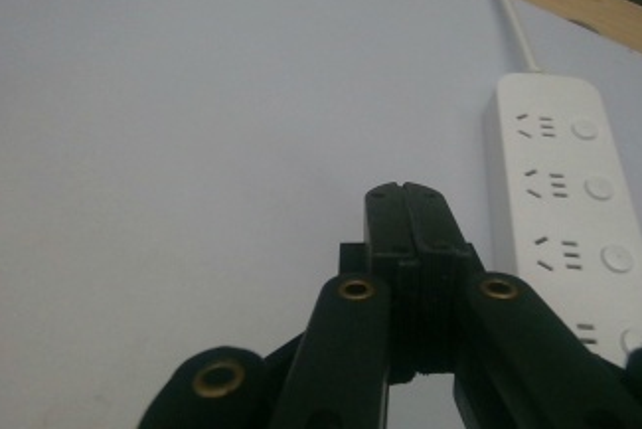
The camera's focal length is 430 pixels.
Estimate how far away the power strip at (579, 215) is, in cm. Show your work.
True span ≈ 7.5 cm
Endpoints: (495, 241), (631, 200)
Apparent span = sqrt((631 - 495)^2 + (241 - 200)^2) = 142 px
Distance from the camera = focal length * true span / apparent span = 430 * 7.5 / 142 = 22.7 cm
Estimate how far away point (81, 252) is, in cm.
24.0
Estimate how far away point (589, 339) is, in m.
0.189
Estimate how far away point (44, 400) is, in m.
0.200
